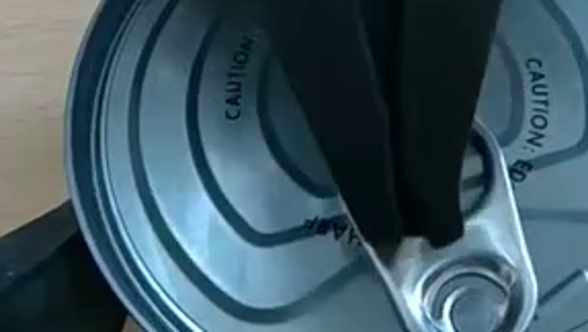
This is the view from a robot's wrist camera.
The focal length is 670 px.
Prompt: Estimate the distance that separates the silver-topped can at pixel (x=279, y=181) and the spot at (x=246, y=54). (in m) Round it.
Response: About 0.02 m

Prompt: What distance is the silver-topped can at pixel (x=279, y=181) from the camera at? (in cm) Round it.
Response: About 9 cm

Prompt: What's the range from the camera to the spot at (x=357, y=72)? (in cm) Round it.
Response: About 8 cm

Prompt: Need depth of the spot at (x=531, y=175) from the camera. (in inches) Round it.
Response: About 4 in

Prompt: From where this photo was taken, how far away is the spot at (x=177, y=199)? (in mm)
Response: About 92 mm

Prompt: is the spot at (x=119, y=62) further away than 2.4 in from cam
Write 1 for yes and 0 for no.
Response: 1

